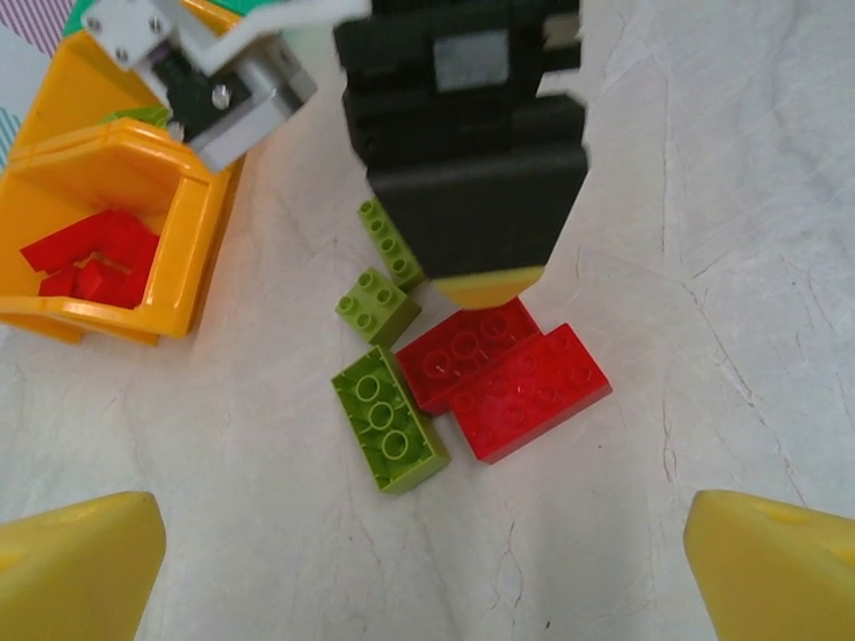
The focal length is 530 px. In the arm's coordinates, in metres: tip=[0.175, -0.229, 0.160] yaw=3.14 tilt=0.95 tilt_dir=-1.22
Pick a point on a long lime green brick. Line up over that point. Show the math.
Long lime green brick: pixel (405, 453)
Spot straight below the gripper: (577, 536)
Offset right in the picture ~ -0.067 m
Offset up in the picture ~ 0.036 m
Picture right, in the arm's axes = (cos(yaw), sin(yaw)) = (cos(3.14), sin(3.14)) = (-1.000, 0.002)
Picture up, in the arm's axes = (-sin(yaw), cos(yaw)) = (-0.002, -1.000)
Move = offset right * picture right + offset up * picture up = -0.067 * (-1.000, 0.002) + 0.036 * (-0.002, -1.000) = (0.067, -0.036) m
Goal = tip + move = (0.175, -0.229) + (0.067, -0.036) = (0.242, -0.265) m
Length of the move = sqrt(0.067**2 + (-0.036)**2) = 0.076 m
Lined up to begin with (within 0.02 m)? 0.076 >= 0.02, so no
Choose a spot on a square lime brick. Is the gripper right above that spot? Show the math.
Square lime brick: pixel (378, 310)
Spot straight below the gripper: (577, 536)
Offset right in the picture ~ -0.084 m
Offset up in the picture ~ 0.110 m
Picture right, in the arm's axes = (cos(yaw), sin(yaw)) = (cos(3.14), sin(3.14)) = (-1.000, 0.002)
Picture up, in the arm's axes = (-sin(yaw), cos(yaw)) = (-0.002, -1.000)
Move = offset right * picture right + offset up * picture up = -0.084 * (-1.000, 0.002) + 0.110 * (-0.002, -1.000) = (0.084, -0.110) m
Goal = tip + move = (0.175, -0.229) + (0.084, -0.110) = (0.259, -0.339) m
Length of the move = sqrt(0.084**2 + (-0.110)**2) = 0.138 m
Lined up (within 0.02 m)? 0.138 >= 0.02, so no
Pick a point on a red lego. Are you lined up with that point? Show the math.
Red lego: pixel (551, 379)
Spot straight below the gripper: (577, 536)
Offset right in the picture ~ 0.000 m
Offset up in the picture ~ 0.061 m
Picture right, in the arm's axes = (cos(yaw), sin(yaw)) = (cos(3.14), sin(3.14)) = (-1.000, 0.002)
Picture up, in the arm's axes = (-sin(yaw), cos(yaw)) = (-0.002, -1.000)
Move = offset right * picture right + offset up * picture up = 0.000 * (-1.000, 0.002) + 0.061 * (-0.002, -1.000) = (0.000, -0.061) m
Goal = tip + move = (0.175, -0.229) + (0.000, -0.061) = (0.175, -0.290) m
Length of the move = sqrt(0.000**2 + (-0.061)**2) = 0.061 m
Lined up (within 0.02 m)? 0.061 >= 0.02, so no
